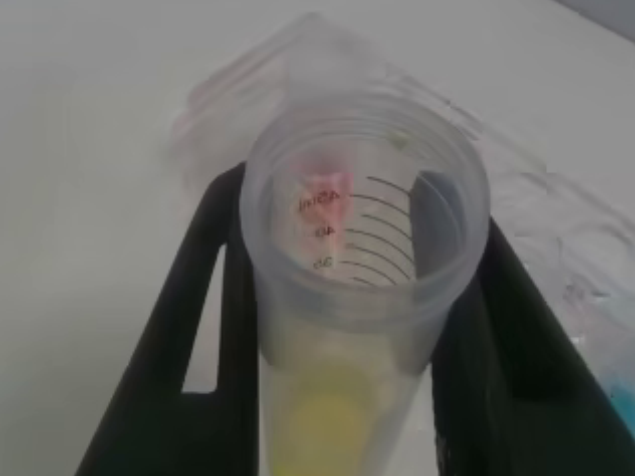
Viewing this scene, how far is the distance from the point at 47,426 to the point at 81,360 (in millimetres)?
33

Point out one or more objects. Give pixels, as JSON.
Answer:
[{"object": "tube", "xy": [338, 424]}]

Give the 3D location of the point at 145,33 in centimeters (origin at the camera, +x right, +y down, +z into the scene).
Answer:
(-11.6, -13.8, 43.1)

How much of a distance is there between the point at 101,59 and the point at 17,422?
0.783 feet

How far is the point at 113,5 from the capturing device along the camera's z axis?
1.469ft

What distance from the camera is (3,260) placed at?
1.100ft

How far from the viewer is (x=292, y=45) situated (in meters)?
0.42

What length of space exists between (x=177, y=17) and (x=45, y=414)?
10.88 inches

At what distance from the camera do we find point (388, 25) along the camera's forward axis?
0.43m

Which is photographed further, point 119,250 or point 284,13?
point 284,13

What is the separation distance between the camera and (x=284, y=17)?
1.431ft

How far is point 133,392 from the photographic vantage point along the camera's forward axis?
0.255 ft

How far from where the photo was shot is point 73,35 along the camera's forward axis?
431mm

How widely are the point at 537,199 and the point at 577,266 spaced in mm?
42

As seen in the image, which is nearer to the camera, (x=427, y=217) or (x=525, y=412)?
(x=525, y=412)

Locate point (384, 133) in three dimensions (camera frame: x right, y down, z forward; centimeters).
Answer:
(1.1, -1.8, 11.3)

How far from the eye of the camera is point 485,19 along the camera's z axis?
16.78 inches

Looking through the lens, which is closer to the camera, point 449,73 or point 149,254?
point 149,254
